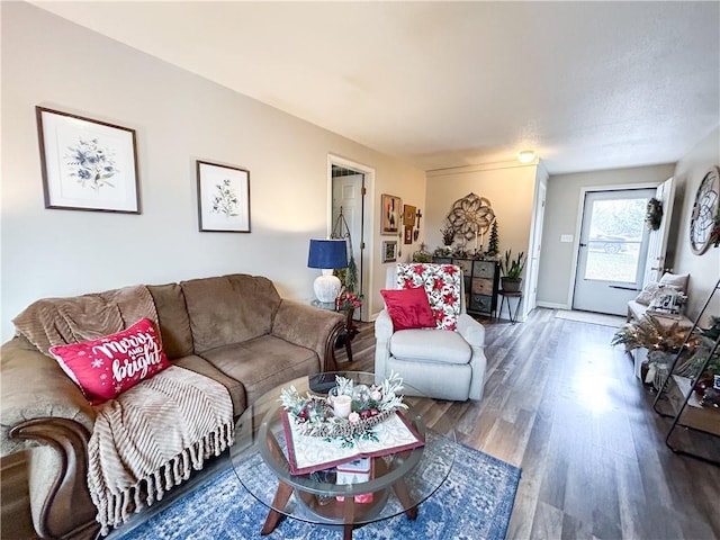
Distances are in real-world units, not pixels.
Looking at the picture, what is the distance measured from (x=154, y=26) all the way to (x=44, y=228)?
1242mm

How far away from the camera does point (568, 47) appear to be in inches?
66.7

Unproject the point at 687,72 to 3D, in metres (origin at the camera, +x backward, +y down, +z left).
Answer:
(-1.91, -1.26, -2.10)

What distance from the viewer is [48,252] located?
161 centimetres

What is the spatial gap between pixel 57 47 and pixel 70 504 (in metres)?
2.16

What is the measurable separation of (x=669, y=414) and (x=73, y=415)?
3.43 metres

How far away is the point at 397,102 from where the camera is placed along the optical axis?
2.47 metres

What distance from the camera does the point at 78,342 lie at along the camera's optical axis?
59.2 inches

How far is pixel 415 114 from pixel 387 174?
1483 mm

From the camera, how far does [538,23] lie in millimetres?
1508

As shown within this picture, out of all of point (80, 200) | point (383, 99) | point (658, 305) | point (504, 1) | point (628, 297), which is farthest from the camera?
point (628, 297)

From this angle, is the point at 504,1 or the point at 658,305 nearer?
the point at 504,1

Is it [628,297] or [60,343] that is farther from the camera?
[628,297]

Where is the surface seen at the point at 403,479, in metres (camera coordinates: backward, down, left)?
(-1.18, 0.83, -0.17)

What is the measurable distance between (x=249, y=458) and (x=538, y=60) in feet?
8.66

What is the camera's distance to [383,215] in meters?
4.11

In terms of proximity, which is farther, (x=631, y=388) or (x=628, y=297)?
(x=628, y=297)

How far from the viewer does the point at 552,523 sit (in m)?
1.29

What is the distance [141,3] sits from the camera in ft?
4.79

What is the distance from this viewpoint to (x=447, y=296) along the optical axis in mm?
2707

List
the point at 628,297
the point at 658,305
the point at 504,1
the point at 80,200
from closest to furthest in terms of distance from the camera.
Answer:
1. the point at 504,1
2. the point at 80,200
3. the point at 658,305
4. the point at 628,297

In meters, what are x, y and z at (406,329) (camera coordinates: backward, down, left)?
(-2.47, 0.49, -0.39)

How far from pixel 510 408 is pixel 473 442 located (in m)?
0.56
